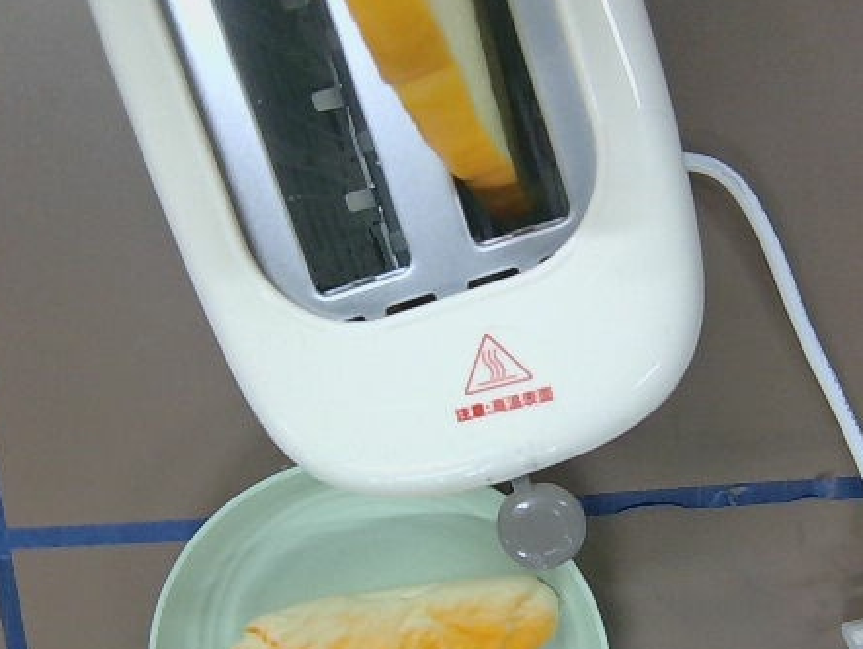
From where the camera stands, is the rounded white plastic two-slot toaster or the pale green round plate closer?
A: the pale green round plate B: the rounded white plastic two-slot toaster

B

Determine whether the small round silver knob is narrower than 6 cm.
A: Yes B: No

A

